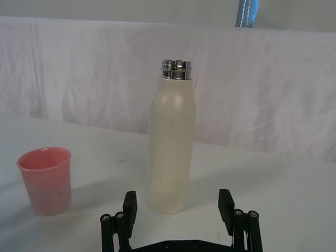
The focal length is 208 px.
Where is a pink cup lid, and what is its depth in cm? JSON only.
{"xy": [45, 180], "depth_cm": 27.3}
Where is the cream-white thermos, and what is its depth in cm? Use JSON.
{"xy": [173, 147], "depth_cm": 27.9}
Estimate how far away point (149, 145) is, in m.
0.300
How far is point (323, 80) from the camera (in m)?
0.526
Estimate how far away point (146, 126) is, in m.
0.672
